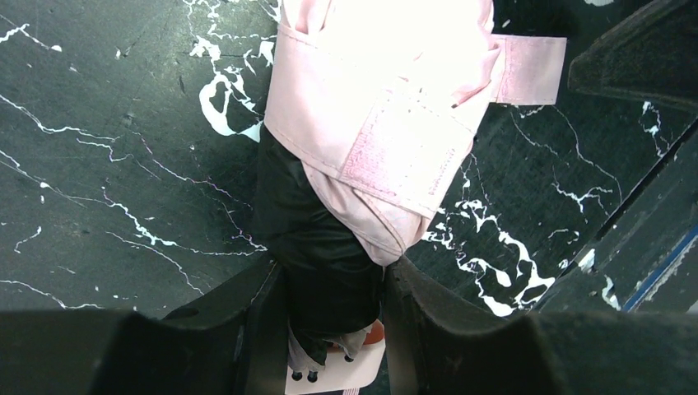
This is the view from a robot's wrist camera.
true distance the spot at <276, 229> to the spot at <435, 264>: 0.105 metres
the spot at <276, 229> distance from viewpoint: 0.110 metres
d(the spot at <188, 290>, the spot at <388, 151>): 0.111 metres
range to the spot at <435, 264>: 0.185 metres
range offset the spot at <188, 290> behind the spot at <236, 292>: 0.066 metres
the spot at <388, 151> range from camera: 0.094 metres
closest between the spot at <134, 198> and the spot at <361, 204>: the spot at <361, 204>
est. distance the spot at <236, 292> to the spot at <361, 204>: 0.039 metres
